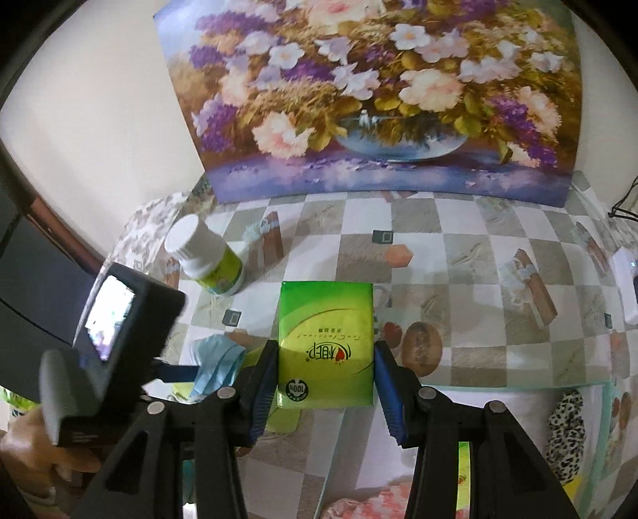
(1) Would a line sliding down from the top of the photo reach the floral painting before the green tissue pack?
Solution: Yes
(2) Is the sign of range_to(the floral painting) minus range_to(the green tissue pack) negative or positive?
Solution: Positive
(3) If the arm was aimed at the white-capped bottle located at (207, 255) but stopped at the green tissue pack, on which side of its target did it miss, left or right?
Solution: Right
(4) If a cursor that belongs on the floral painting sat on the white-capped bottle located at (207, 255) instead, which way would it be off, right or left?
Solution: Left
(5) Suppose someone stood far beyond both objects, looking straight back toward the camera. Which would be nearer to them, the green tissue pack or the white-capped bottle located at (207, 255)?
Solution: The white-capped bottle
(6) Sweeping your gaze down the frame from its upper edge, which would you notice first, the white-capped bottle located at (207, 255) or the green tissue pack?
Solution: The white-capped bottle
